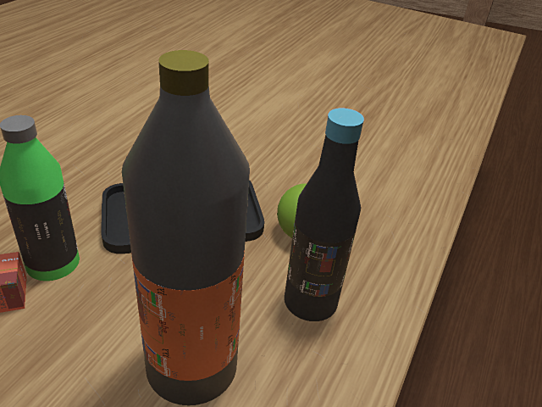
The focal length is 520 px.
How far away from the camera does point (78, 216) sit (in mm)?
660

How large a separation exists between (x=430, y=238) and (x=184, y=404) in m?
0.38

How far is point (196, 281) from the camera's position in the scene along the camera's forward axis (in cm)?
37.3

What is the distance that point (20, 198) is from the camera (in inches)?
19.71

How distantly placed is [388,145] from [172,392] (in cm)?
54.5

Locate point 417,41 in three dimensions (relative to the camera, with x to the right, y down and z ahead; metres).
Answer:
(0.338, -0.373, 1.220)

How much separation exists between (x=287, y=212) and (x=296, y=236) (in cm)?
11.2

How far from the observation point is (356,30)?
4.103ft

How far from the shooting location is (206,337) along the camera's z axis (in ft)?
1.37

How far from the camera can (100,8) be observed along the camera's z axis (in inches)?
48.59

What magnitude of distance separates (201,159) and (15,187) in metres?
0.26

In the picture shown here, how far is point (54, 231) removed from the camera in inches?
21.21

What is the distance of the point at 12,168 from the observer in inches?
19.25

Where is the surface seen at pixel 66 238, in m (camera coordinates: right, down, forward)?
(-0.220, 0.038, 0.557)

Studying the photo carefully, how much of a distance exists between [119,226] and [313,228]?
0.28m

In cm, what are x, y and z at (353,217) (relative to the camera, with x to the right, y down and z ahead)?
(7.5, 1.3, 48.1)

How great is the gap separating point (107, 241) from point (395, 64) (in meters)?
0.76

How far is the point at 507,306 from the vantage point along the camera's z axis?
143.5 centimetres
